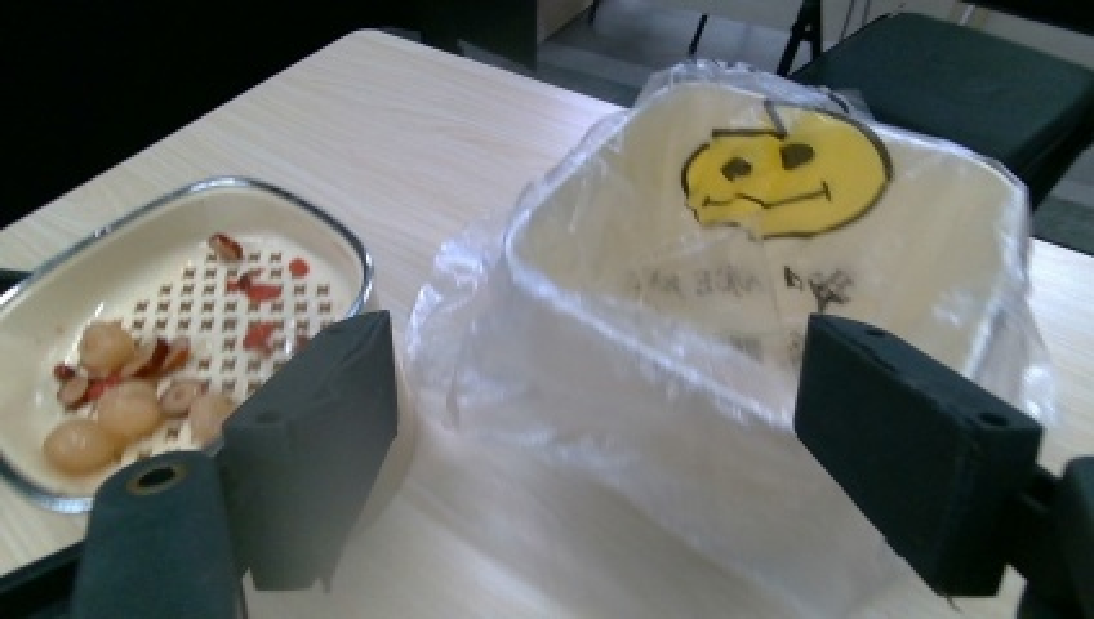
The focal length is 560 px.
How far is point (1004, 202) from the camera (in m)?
0.238
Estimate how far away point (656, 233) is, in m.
0.342
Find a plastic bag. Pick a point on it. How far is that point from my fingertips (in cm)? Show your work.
Where the fingertips would meet: at (590, 341), depth ≈ 11.2 cm
Plastic bag: at (741, 210), depth ≈ 30.6 cm
Forward = object depth − fingertip depth = 30.6 − 11.2 = 19.4 cm
Right of the fingertips ≈ 9.8 cm
Down from the fingertips ≈ -6.0 cm
Total distance = √(forward² + right² + down²) = √(19.4² + 9.8² + (-6.0)²) = 22.5 cm
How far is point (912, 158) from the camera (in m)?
0.241
